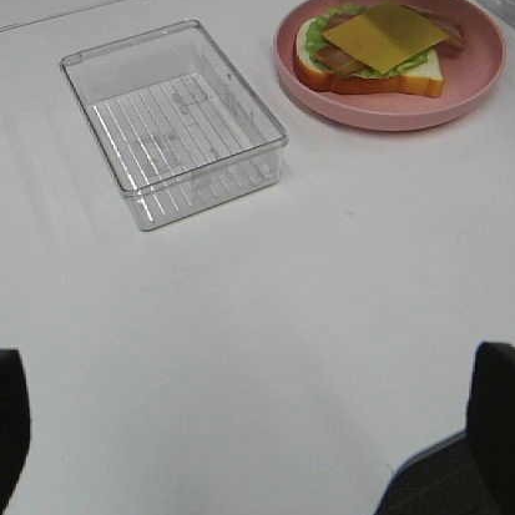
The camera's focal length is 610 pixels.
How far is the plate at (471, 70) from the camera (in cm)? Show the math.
True size ≈ 20.5 cm
Edge pixels: (276, 56), (505, 56)
Size in the image = 505 - 276 = 229 px
Distance from the camera = focal length * true size / size in the image = 610 * 20.5 / 229 = 54.6 cm
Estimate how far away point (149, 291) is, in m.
0.436
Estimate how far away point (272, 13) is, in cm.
66.9
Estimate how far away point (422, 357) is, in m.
0.394
